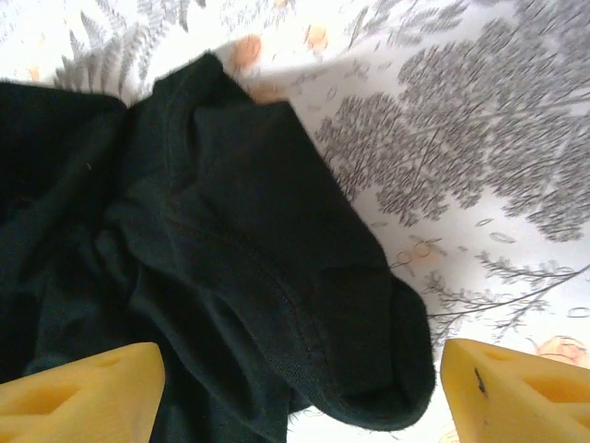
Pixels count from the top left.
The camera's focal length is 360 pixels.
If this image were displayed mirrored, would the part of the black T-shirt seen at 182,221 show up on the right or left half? Right.
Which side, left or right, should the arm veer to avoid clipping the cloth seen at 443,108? Left.
